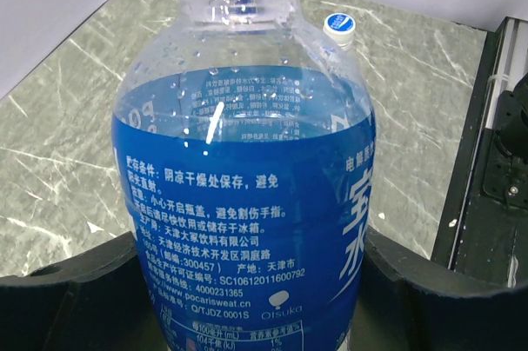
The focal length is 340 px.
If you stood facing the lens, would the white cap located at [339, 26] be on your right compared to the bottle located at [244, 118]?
no
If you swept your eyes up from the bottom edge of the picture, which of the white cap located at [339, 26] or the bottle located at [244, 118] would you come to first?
the bottle
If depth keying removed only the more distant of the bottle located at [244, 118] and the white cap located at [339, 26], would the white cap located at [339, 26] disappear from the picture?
yes
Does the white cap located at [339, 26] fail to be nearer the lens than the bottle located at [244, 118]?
yes
